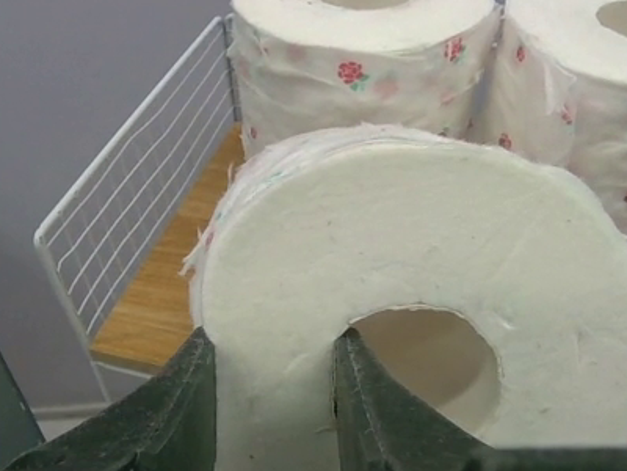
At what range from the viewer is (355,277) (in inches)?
5.07

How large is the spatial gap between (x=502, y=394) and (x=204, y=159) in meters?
0.266

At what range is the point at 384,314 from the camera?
0.474ft

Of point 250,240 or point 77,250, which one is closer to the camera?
point 250,240

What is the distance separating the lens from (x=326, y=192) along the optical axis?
0.124 meters

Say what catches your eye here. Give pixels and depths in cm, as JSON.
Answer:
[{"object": "white pink-print roll", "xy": [428, 289], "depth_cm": 13.0}]

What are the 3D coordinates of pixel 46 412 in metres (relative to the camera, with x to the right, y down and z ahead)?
(-0.322, 0.212, 0.725)

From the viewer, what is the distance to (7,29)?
446 millimetres

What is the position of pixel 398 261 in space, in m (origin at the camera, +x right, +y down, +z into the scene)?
(0.018, 0.005, 0.128)

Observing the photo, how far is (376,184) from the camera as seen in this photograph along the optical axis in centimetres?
12.4

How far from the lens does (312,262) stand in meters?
0.128

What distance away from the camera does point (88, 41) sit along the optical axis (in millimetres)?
456

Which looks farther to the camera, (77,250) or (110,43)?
(110,43)

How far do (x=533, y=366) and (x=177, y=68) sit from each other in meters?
0.248

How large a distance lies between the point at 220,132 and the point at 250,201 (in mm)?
271

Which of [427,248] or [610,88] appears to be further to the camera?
[610,88]

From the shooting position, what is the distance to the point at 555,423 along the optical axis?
14.2cm

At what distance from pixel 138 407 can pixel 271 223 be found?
47 mm
